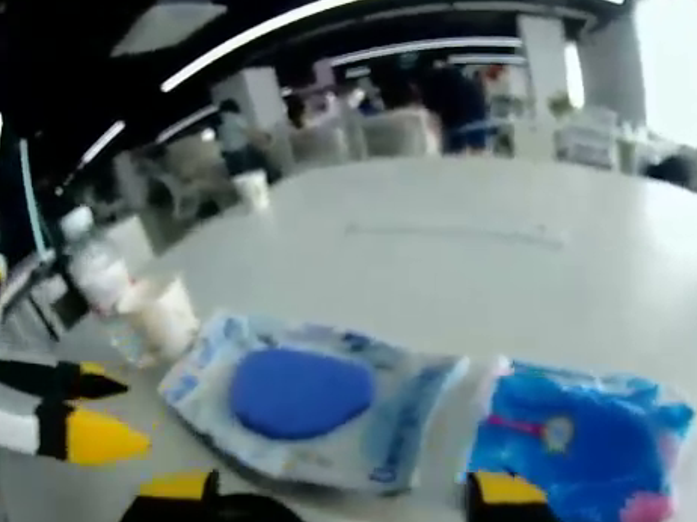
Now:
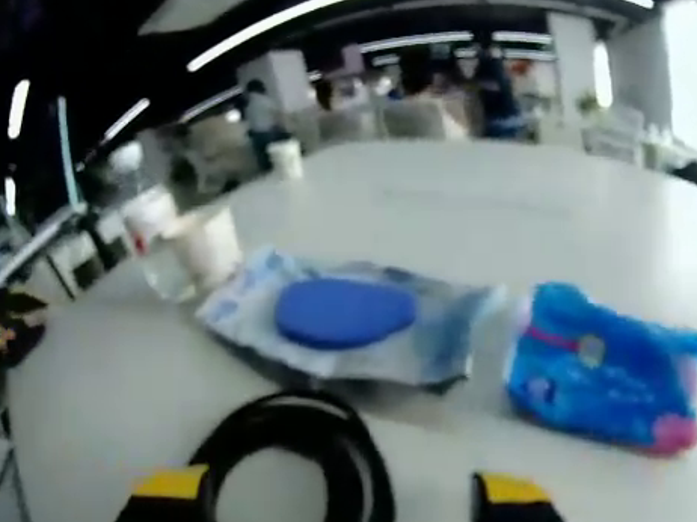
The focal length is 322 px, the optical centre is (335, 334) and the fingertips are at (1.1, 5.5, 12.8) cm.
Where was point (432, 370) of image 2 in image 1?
[380, 478]
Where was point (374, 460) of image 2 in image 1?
out of view
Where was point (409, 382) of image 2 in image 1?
[357, 488]
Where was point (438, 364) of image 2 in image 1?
[386, 470]
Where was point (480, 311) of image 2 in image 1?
[437, 396]
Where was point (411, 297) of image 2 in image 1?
[368, 373]
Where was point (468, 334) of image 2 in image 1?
[419, 433]
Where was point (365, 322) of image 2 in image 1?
[318, 406]
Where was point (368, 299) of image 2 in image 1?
[323, 376]
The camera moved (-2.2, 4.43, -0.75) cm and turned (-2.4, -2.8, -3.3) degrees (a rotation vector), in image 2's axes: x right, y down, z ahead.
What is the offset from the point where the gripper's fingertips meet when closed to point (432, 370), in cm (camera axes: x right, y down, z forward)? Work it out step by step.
Same point in image 1: (380, 478)
Lens distortion: too large to triangulate
Depth ≈ 15.1 cm
Right of the camera ≈ 4.7 cm
Down from the camera ≈ 1.7 cm
Offset = (right, down, depth) - fingertips = (4.7, 1.7, 15.1) - (1.1, 5.5, 12.8) = (3.6, -3.8, 2.3) cm
Between the fingers? no
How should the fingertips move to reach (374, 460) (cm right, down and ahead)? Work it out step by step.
Same point in image 1: out of view, so can't triangulate
Depth ≈ 13.2 cm
Right of the camera ≈ 1.7 cm
Down from the camera ≈ 5.5 cm
Offset = (right, down, depth) - fingertips = (1.7, 5.5, 13.2) - (1.1, 5.5, 12.8) = (0.6, 0.0, 0.4) cm
Between the fingers? yes
